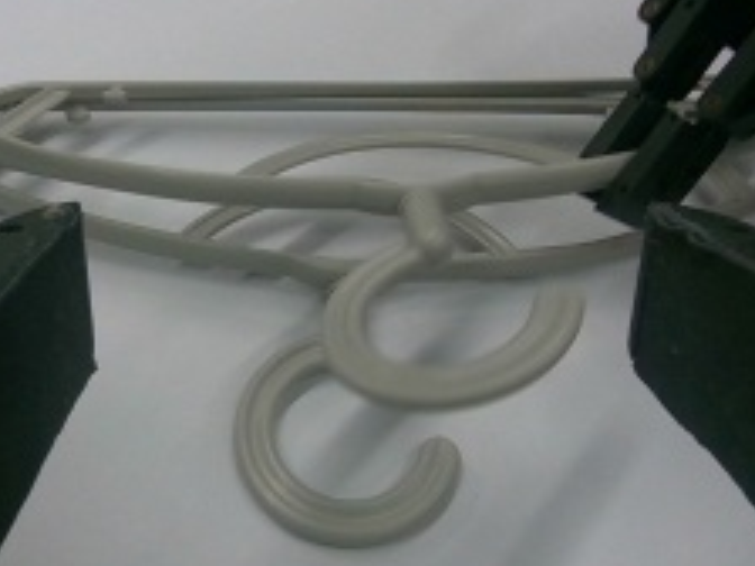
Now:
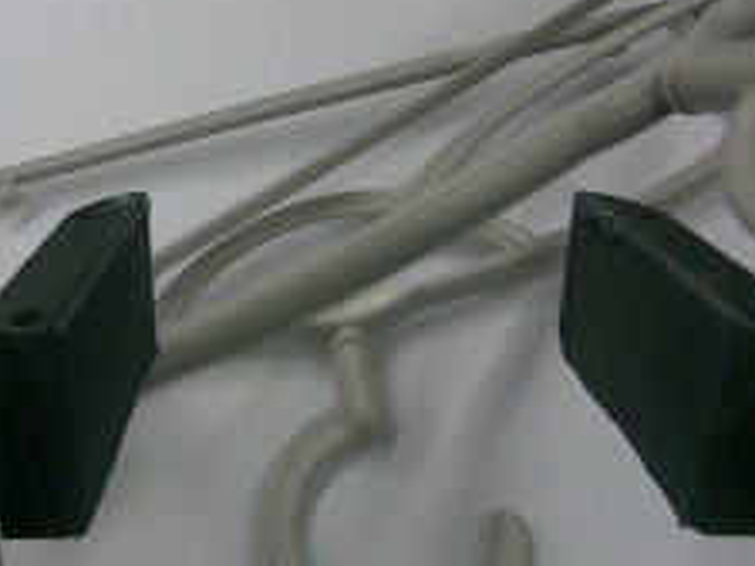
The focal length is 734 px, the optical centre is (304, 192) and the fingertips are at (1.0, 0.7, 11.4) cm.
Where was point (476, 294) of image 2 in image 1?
[461, 282]
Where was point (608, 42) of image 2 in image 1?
[594, 101]
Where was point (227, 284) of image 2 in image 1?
[247, 229]
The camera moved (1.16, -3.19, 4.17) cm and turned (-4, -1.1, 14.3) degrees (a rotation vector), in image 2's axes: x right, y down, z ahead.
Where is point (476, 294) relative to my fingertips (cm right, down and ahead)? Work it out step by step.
Same point in image 1: (461, 282)
Lens distortion: small
Corrected for the turn = (461, 282) rotated by (4, 1.1, -14.3) degrees = (486, 188)
Disparity in y = 188 - 294 = -106 px
Pixels from centre = 188 - 192 = -4 px
Depth = (focal length * move down - pixels from centre * move ahead) / disparity = (734 * (-3.19) - (-4) * 4.17) / (-106) = (-2341.46 - (-16.68)) / (-106) = -2324.78 / (-106) = 21.9 cm
Right of the camera = (x - centre x) * depth / focal length = (476 - 304) * 21.9 / 734 = 5.1 cm
Down from the camera = (y - centre y) * depth / focal length = (294 - 192) * 21.9 / 734 = 3.0 cm
Offset = (right, down, depth) - fingertips = (5.1, 3.0, 21.9) - (1.0, 0.7, 11.4) = (4.1, 2.3, 10.5) cm
If I closed now, would that point be between the fingertips? no
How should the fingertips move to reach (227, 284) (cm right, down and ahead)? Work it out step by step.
Same point in image 1: (247, 229)
Lens distortion: small
Corrected for the turn = (247, 229) rotated by (4, 1.1, -14.3) degrees = (266, 189)
Disparity in y = 189 - 284 = -95 px
Pixels from centre = 189 - 192 = -3 px
Depth = (focal length * move down - pixels from centre * move ahead) / disparity = (734 * (-3.19) - (-3) * 4.17) / (-95) = (-2341.46 - (-12.51)) / (-95) = -2328.95 / (-95) = 24.5 cm
Right of the camera = (x - centre x) * depth / focal length = (227 - 304) * 24.5 / 734 = -2.6 cm
Down from the camera = (y - centre y) * depth / focal length = (284 - 192) * 24.5 / 734 = 3.1 cm
Offset = (right, down, depth) - fingertips = (-2.6, 3.1, 24.5) - (1.0, 0.7, 11.4) = (-3.6, 2.4, 13.1) cm
If I closed now, would that point be between the fingertips? no
